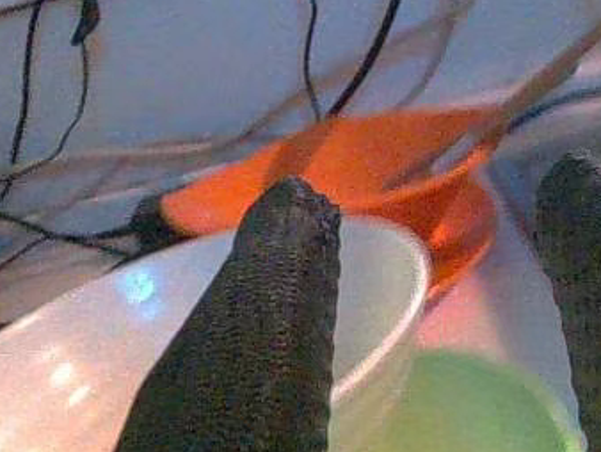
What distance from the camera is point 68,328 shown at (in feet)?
0.94

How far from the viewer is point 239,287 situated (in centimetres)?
7.6

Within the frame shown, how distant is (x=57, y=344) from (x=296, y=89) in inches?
12.74

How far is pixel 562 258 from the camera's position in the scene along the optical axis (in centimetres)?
9.1

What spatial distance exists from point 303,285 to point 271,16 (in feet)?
1.63

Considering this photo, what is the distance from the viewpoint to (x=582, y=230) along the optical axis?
83mm

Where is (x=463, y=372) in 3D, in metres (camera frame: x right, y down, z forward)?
(0.059, 0.053, 0.261)

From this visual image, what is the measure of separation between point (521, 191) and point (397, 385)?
0.29m

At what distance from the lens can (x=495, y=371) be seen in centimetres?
24.9

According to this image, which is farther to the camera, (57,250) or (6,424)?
(57,250)

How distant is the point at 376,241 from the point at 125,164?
38.6 centimetres

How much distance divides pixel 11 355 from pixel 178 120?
0.34 metres

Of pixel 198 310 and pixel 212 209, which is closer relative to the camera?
pixel 198 310

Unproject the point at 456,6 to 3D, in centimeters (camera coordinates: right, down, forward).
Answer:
(11.9, -16.9, 53.5)

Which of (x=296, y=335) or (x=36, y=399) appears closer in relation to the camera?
(x=296, y=335)

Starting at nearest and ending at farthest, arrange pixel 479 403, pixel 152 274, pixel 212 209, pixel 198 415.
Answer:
pixel 198 415 < pixel 479 403 < pixel 152 274 < pixel 212 209

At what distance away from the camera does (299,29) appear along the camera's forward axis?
54.7cm

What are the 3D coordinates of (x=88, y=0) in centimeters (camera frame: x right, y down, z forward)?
(-14.5, -15.4, 49.8)

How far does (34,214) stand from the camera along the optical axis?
24.14 inches

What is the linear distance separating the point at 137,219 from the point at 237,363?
0.51 metres

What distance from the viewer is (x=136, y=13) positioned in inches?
21.94

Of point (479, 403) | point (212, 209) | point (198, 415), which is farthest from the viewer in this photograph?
point (212, 209)

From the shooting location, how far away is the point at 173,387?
0.07m
